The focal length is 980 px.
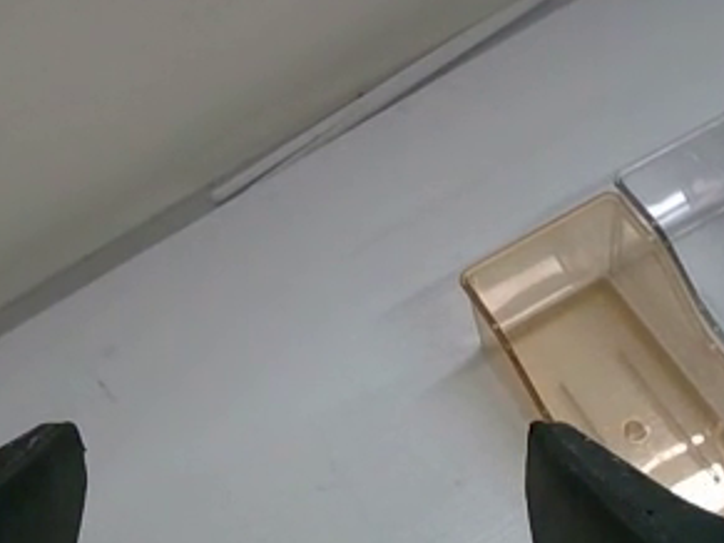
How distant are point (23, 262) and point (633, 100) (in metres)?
0.35

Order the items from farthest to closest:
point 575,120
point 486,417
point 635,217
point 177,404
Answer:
1. point 575,120
2. point 177,404
3. point 486,417
4. point 635,217

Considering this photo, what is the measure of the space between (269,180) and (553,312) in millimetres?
182

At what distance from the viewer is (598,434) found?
44.6cm

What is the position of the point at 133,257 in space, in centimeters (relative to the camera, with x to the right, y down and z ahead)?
(-13.0, -0.7, 55.1)

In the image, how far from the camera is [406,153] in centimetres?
55.3

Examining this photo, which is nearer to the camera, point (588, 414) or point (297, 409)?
point (588, 414)

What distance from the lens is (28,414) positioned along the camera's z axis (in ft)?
1.67

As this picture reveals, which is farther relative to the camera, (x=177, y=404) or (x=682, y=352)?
(x=177, y=404)

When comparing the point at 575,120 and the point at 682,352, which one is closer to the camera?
the point at 682,352

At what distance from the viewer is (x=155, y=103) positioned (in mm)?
522

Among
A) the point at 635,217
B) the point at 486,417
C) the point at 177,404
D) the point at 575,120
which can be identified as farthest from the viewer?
the point at 575,120

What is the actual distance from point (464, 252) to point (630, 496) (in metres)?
0.41

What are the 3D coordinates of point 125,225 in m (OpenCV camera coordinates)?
(-0.139, -0.027, 0.573)

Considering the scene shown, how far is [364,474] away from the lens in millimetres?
457

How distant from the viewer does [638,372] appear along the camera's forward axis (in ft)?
1.50

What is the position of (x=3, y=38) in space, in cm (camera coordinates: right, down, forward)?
(-16.3, -10.5, 44.4)

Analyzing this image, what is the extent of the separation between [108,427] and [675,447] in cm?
27.9

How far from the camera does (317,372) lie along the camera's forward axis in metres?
0.49

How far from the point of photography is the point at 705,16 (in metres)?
0.56

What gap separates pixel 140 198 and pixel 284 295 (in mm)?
115

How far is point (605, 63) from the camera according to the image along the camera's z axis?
56.0 centimetres

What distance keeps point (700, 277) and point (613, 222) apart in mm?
63
